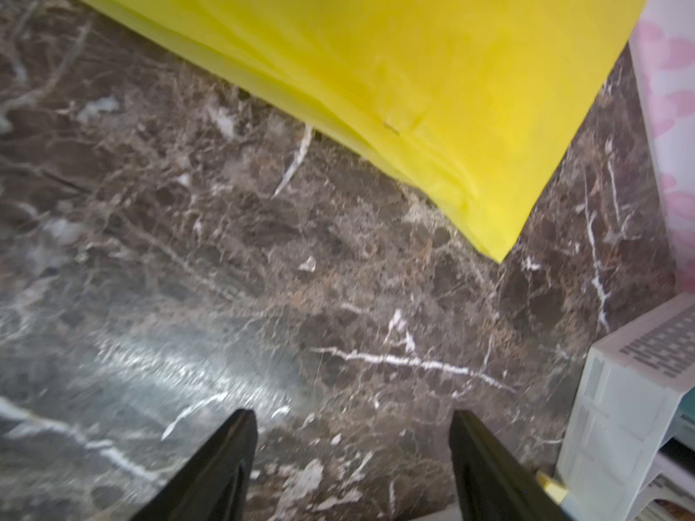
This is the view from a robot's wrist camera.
[request] What's the depth of the spot at (418, 141) in this frame? I need it in cm.
[reply] 15.6
[request] I need to know which is nearer the camera, the spot at (594, 56) or the spot at (306, 136).
[reply] spot at (306, 136)
[request] Estimate the camera's range to the spot at (271, 311). I need it in cm.
[reply] 17.8
[request] Checking: how far is the spot at (271, 311) from the spot at (306, 136)? I need it in cm.
[reply] 9.7
[request] How far into the scene is the spot at (646, 133), counting from the camera? I need it in cm.
[reply] 28.9
[request] Is the spot at (498, 425) out past 20 cm from the camera? (Y/N)
[reply] Y
